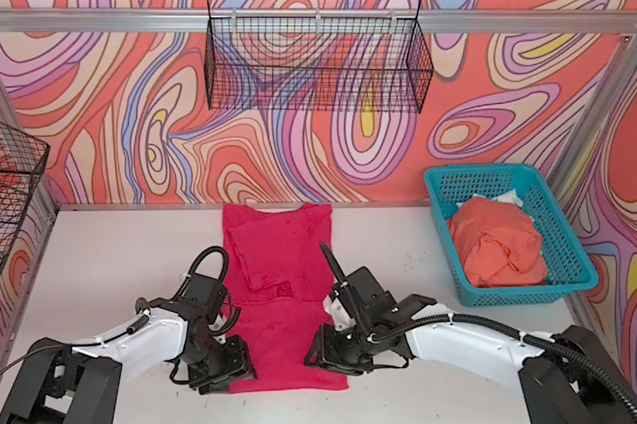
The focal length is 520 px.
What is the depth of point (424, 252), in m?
1.151
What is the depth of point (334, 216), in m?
1.224
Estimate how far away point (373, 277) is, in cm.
76.5
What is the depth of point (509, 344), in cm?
54.9
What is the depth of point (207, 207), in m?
1.283
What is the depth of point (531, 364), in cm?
50.6
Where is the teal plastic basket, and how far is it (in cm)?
(445, 189), 120.6 cm
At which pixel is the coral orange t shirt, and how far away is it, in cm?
(498, 245), 107.1 cm
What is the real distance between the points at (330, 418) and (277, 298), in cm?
26.6
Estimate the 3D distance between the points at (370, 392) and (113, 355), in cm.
55.0
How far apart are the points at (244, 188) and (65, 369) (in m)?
0.785
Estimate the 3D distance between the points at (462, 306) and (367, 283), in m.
0.394
